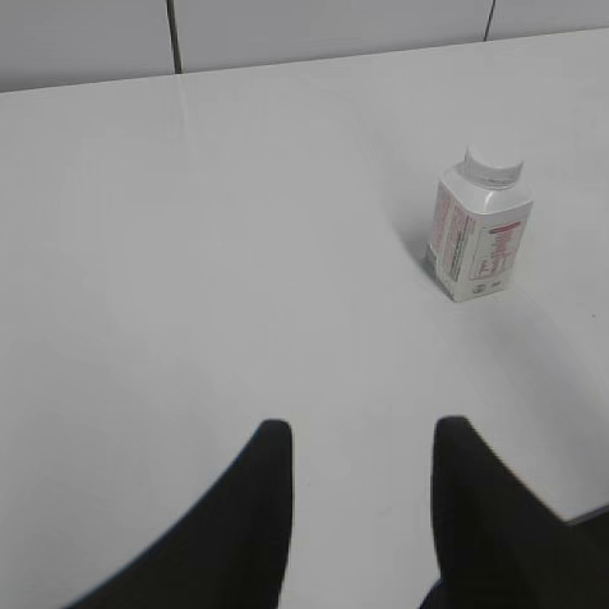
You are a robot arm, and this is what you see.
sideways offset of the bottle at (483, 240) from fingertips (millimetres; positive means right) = +80
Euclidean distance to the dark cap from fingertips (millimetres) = no dark cap in this image
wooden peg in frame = false
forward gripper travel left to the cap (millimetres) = 284
